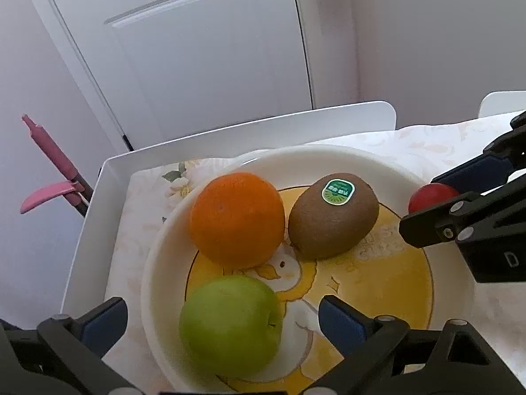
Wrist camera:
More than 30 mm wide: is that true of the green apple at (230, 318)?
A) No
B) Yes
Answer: B
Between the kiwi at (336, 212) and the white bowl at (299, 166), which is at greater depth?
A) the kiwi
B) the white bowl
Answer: B
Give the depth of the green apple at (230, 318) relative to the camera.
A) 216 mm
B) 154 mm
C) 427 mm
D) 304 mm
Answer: B
